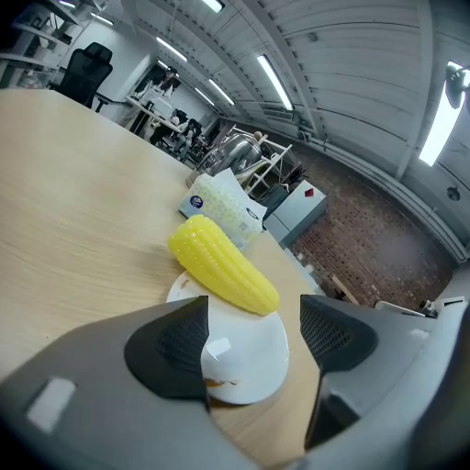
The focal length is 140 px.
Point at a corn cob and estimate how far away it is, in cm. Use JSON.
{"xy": [221, 263], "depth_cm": 11.8}
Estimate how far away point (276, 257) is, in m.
0.422
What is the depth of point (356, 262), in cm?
205.5
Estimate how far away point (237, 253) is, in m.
0.133
